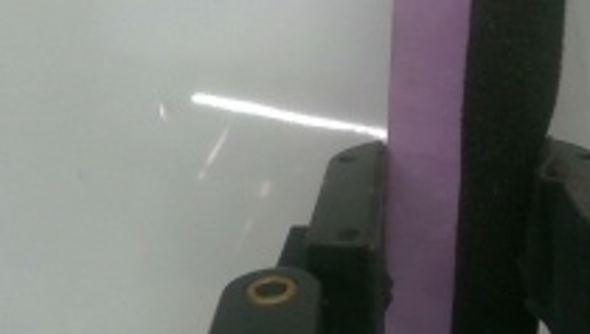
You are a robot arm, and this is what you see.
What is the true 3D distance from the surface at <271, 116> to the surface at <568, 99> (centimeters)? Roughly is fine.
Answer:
7
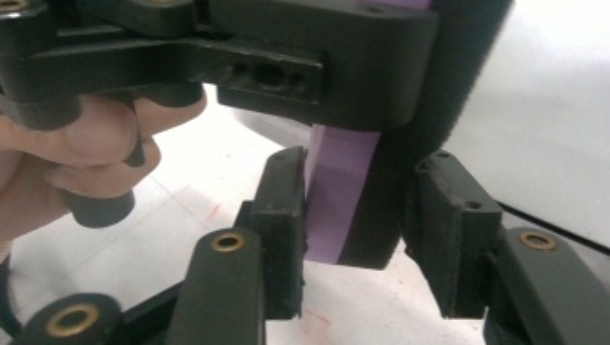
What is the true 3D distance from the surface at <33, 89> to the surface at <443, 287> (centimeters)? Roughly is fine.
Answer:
8
